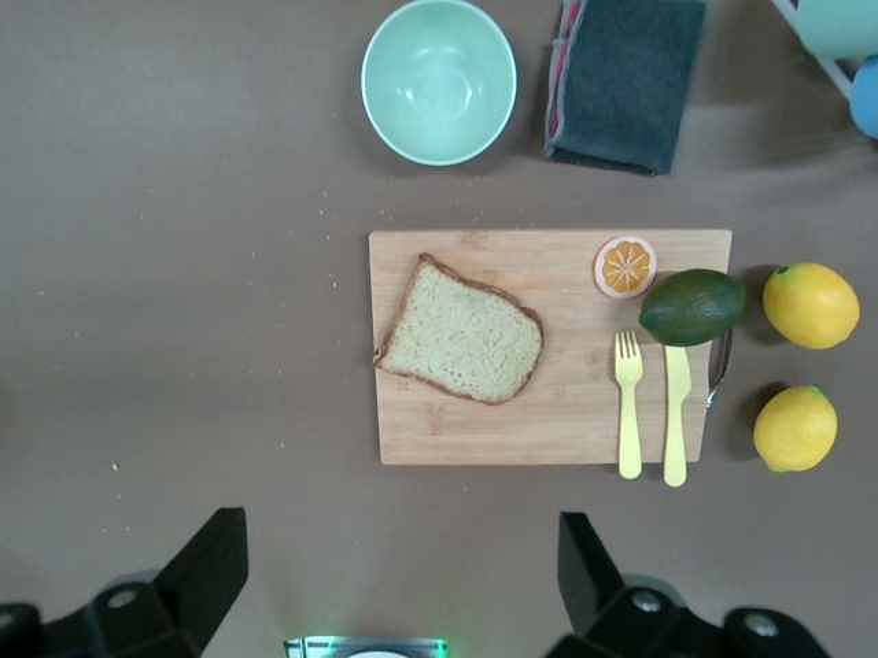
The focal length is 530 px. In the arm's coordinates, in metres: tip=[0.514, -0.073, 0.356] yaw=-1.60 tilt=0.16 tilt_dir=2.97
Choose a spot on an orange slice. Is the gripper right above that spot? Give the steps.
Orange slice: pixel (626, 263)
Going straight down, the gripper lands at: (435, 295)
Gap right in the image ~ 0.175 m
Gap up in the image ~ 0.028 m
Image right, in the arm's axes = (cos(yaw), sin(yaw)) = (cos(-1.60), sin(-1.60)) = (-0.029, -1.000)
Image up, in the arm's axes = (-sin(yaw), cos(yaw)) = (1.000, -0.029)
Move = gap right * image right + gap up * image up = 0.175 * (-0.029, -1.000) + 0.028 * (1.000, -0.029) = (0.023, -0.176) m
New position = tip + move = (0.514, -0.073) + (0.023, -0.176) = (0.537, -0.249) m
Distance to move = sqrt(0.023**2 + (-0.176)**2) = 0.177 m
Lined up (within 0.02 m)? 0.177 >= 0.02, so no
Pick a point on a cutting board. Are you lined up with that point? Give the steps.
Cutting board: pixel (563, 421)
Going straight down, the gripper lands at: (435, 295)
Gap right in the image ~ 0.128 m
Gap up in the image ~ -0.133 m
Image right, in the arm's axes = (cos(yaw), sin(yaw)) = (cos(-1.60), sin(-1.60)) = (-0.029, -1.000)
Image up, in the arm's axes = (-sin(yaw), cos(yaw)) = (1.000, -0.029)
Move = gap right * image right + gap up * image up = 0.128 * (-0.029, -1.000) + (-0.133) * (1.000, -0.029) = (-0.137, -0.124) m
New position = tip + move = (0.514, -0.073) + (-0.137, -0.124) = (0.377, -0.197) m
Distance to move = sqrt((-0.137)**2 + (-0.124)**2) = 0.185 m
Lined up (within 0.02 m)? 0.185 >= 0.02, so no
